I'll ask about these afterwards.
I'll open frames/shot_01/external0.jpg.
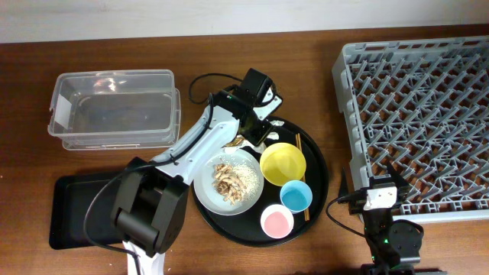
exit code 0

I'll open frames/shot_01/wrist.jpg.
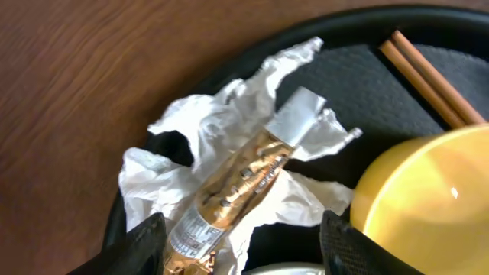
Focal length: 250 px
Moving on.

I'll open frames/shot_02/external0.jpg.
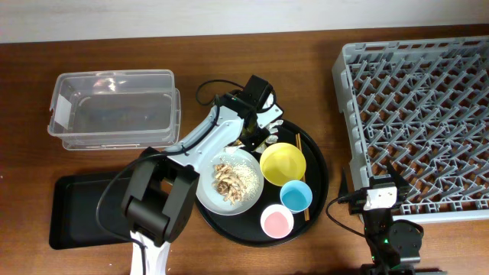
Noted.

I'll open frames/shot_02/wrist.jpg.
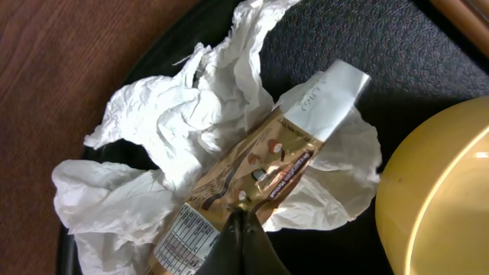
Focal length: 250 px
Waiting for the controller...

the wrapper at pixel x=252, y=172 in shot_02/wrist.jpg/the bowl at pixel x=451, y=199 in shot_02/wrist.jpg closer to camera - The wrapper
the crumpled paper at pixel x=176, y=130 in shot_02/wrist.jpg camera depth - 9.7 centimeters
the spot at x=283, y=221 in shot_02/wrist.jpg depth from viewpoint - 11.5 centimeters
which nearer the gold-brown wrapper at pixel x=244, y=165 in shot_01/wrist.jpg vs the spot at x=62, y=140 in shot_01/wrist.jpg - The gold-brown wrapper at pixel x=244, y=165 in shot_01/wrist.jpg
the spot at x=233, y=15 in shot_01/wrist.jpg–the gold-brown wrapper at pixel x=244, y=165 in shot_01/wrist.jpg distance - 10.4 centimeters
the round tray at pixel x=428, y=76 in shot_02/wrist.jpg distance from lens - 11.5 centimeters
